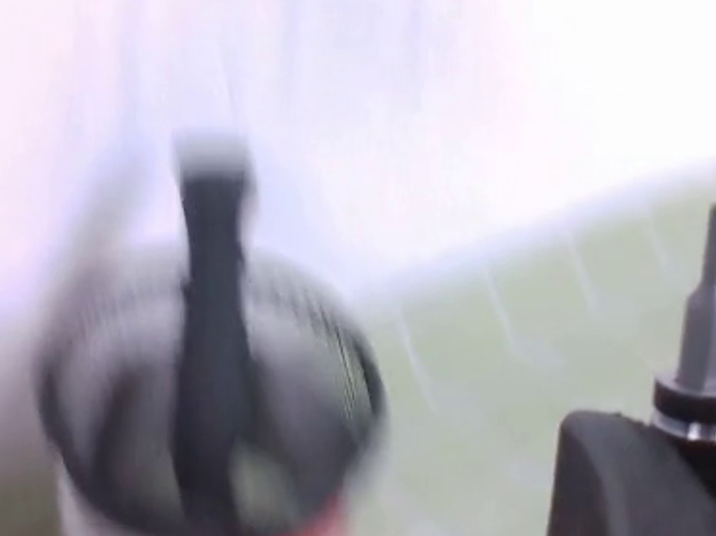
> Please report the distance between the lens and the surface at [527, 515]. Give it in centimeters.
41.5 centimeters or so.
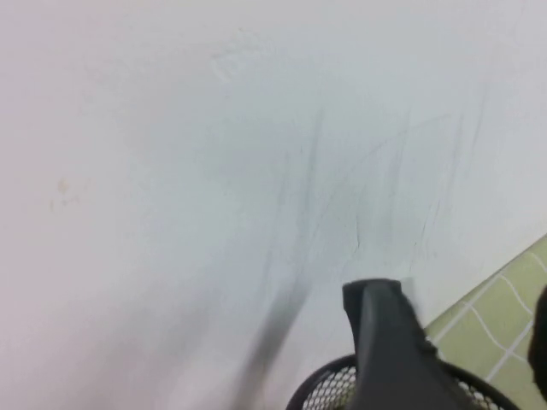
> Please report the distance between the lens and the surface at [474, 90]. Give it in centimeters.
24.7 centimeters or so.
